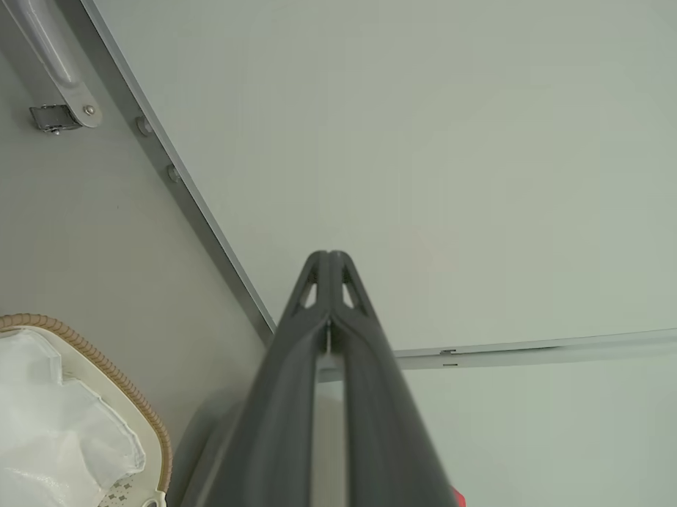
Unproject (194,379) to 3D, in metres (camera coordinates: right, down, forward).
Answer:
(-0.283, 0.250, 0.691)

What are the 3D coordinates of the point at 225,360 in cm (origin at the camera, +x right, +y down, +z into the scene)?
(-25.3, 24.0, 79.4)

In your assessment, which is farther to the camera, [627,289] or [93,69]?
[627,289]

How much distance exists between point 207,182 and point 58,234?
0.26 m

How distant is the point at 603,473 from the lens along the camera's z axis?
1.10 metres

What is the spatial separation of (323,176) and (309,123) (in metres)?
0.10

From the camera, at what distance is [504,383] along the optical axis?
2.940ft

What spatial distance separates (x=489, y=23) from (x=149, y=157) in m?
0.61

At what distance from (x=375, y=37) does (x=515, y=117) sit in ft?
0.76

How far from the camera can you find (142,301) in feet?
1.97

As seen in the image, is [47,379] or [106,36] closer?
[47,379]

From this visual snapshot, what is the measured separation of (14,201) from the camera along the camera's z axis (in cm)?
42.4

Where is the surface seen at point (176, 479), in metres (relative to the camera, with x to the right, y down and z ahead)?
(-0.281, 0.395, 0.602)

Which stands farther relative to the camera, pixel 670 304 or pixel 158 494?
pixel 670 304

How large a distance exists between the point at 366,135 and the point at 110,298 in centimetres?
48.4

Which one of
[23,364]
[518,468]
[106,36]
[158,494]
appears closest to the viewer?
[23,364]

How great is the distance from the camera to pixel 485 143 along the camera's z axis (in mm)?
548

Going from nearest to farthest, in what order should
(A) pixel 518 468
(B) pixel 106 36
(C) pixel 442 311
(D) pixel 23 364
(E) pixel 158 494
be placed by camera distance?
(D) pixel 23 364
(E) pixel 158 494
(B) pixel 106 36
(C) pixel 442 311
(A) pixel 518 468

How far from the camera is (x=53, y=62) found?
41.4 cm

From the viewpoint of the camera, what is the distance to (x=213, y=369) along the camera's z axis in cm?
75.0

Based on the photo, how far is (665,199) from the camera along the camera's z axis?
1.815ft

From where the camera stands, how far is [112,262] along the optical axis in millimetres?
554

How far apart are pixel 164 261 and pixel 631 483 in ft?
4.94
